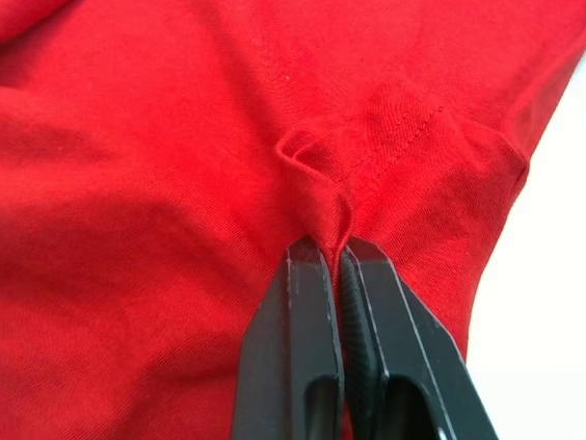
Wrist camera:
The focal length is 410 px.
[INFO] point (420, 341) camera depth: 64 mm
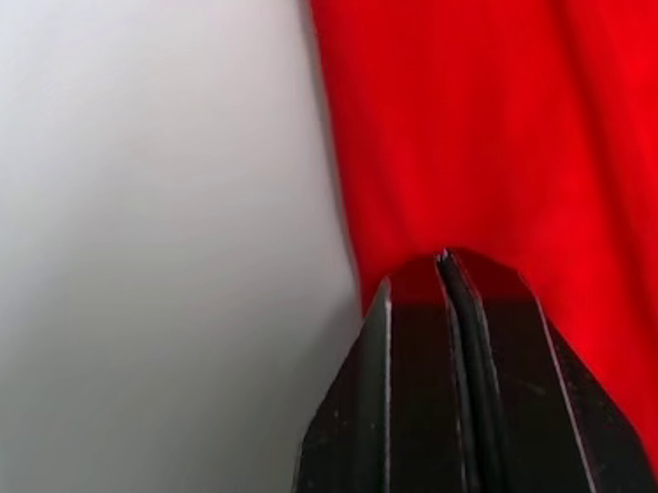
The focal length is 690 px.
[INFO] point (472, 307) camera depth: 77 mm
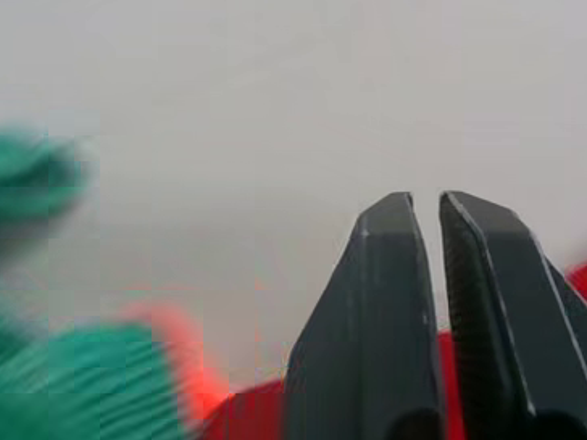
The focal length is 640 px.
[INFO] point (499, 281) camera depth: 67 mm
